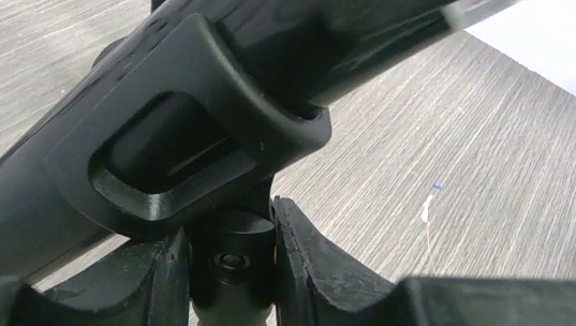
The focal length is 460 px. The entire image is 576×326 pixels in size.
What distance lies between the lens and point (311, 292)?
0.248 ft

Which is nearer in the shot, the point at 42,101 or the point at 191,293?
the point at 191,293

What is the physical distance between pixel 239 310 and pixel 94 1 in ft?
1.401

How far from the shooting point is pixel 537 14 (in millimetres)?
558

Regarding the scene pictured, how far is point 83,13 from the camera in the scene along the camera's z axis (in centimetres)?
42.8

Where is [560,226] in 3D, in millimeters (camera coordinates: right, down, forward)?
(232, 54, 422)

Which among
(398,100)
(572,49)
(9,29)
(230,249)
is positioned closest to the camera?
(230,249)

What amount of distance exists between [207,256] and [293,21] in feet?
0.192

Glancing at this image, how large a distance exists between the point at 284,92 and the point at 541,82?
0.569 m

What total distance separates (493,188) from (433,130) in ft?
0.242

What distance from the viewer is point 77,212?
8.9 cm

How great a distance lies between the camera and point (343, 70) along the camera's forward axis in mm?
67

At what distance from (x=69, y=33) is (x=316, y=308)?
1.387ft

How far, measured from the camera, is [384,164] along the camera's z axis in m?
0.412

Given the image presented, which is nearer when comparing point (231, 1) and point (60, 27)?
point (231, 1)

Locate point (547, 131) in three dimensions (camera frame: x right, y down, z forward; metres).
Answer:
(0.264, -0.033, 0.501)

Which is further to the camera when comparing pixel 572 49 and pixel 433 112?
pixel 572 49

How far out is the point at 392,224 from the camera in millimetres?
374

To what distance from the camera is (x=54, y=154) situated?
82 millimetres

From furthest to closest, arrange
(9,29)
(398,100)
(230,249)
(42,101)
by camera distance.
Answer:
(398,100) → (9,29) → (42,101) → (230,249)

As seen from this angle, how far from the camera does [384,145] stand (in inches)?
16.80

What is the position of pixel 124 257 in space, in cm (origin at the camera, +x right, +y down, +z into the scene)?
(-3.3, 1.9, 9.1)

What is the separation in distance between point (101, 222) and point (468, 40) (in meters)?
0.569
